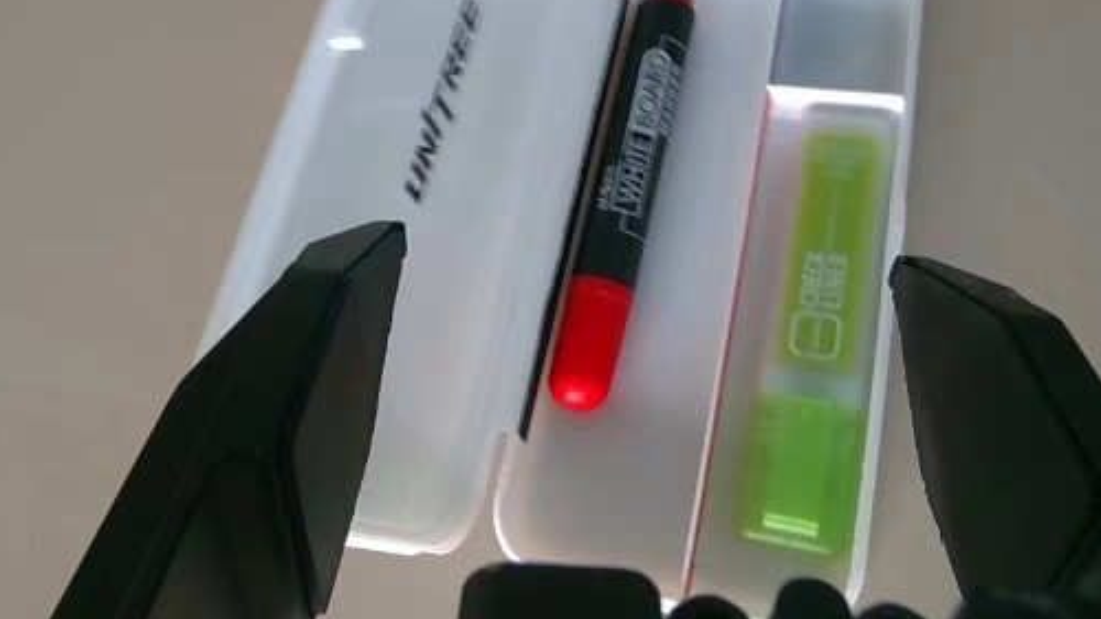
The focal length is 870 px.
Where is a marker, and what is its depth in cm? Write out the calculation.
Position in the image: (641, 111)
Endpoints: (597, 193), (651, 205)
Apparent span = √((651 − 597)² + (205 − 193)²) = 55 px
Physical span ≈ 1.5 cm
Depth = focal length × physical span / apparent span = 870 × 1.5 / 55 = 23.7 cm
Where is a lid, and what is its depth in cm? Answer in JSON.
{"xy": [441, 106], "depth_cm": 20.6}
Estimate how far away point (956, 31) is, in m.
0.253
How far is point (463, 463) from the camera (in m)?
0.207
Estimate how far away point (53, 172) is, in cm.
30.6
